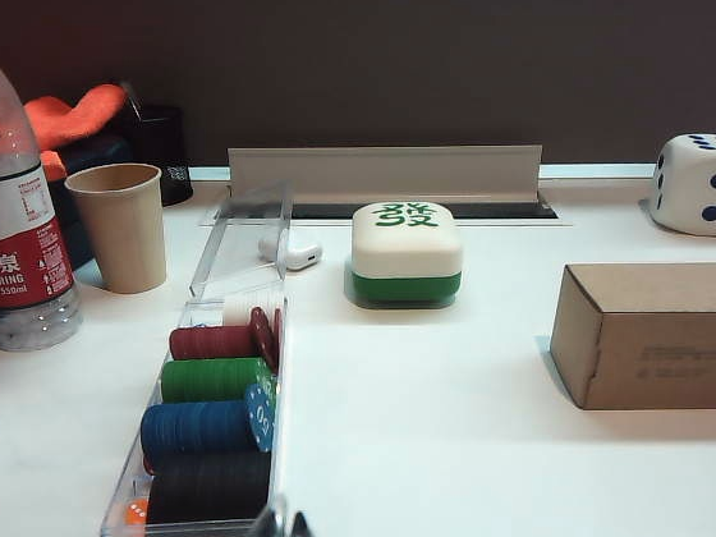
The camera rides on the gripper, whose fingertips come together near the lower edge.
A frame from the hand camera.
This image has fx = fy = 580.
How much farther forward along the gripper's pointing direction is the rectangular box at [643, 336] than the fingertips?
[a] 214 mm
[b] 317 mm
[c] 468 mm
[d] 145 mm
[a]
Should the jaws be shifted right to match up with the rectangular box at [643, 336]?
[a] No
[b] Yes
[b]
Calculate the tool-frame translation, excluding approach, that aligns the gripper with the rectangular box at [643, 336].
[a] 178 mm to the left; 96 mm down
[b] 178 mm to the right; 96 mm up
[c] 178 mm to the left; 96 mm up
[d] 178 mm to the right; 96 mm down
[d]
